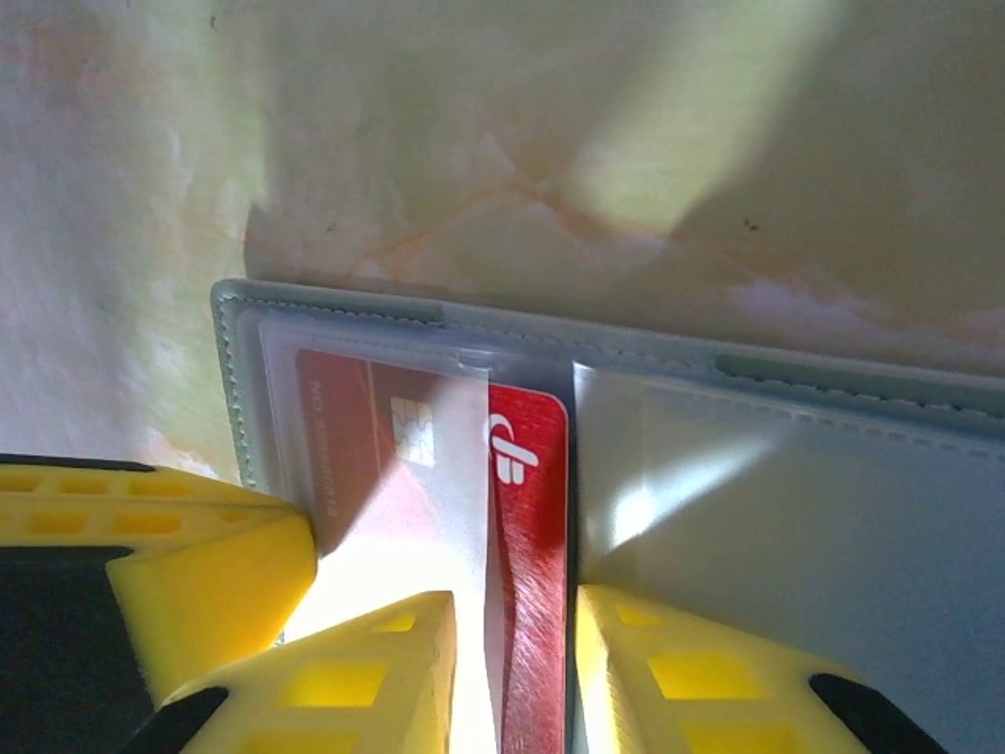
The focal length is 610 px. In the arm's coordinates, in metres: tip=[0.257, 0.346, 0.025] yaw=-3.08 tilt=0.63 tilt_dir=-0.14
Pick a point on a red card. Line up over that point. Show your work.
Red card: pixel (526, 519)
Spot straight below the gripper: (532, 603)
Error right in the image: about -0.001 m
Error up in the image: about 0.015 m
Image right, in the arm's axes = (cos(yaw), sin(yaw)) = (cos(-3.08), sin(-3.08)) = (-0.998, -0.062)
Image up, in the arm's axes = (-sin(yaw), cos(yaw)) = (0.062, -0.998)
Move = error right * image right + error up * image up = -0.001 * (-0.998, -0.062) + 0.015 * (0.062, -0.998) = (0.002, -0.015) m
Target = tip + move = (0.257, 0.346) + (0.002, -0.015) = (0.259, 0.331) m
Length of the move = sqrt(0.002^2 + (-0.015)^2) = 0.015 m
Lined up already (within 0.02 m)? 0.015 < 0.02, so yes
